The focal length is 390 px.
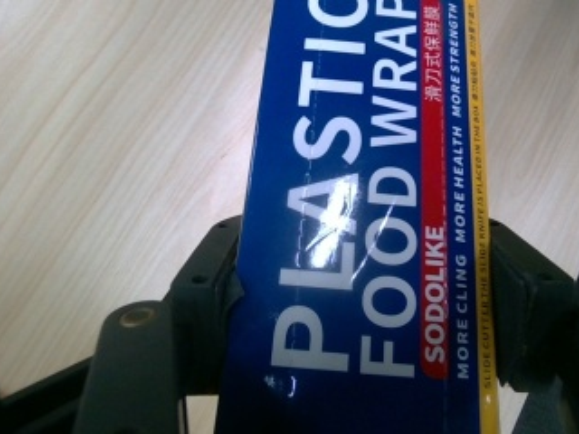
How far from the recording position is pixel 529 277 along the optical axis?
7.0cm

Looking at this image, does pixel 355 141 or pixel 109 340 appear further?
pixel 355 141

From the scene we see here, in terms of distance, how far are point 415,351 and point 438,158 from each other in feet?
0.141

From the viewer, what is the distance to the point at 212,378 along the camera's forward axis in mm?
79

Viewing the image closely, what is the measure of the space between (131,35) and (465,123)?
252 mm

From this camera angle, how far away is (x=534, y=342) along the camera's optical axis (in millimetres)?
71

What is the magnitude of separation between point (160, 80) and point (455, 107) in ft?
0.741

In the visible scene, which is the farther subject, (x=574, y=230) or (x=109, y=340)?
(x=574, y=230)

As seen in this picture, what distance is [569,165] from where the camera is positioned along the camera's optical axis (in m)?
0.283

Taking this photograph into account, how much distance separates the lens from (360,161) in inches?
3.49

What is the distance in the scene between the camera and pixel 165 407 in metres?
0.051

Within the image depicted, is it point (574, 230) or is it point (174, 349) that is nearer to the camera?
point (174, 349)

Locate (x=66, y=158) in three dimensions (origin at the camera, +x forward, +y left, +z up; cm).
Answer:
(25.9, 14.2, 3.7)

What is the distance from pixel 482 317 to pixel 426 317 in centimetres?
1.2

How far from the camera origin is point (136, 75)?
0.267m

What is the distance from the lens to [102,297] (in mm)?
253

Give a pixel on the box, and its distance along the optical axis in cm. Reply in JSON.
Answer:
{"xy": [359, 226], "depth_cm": 8.5}

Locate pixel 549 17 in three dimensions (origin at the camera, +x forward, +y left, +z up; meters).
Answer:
(0.293, -0.204, 0.158)
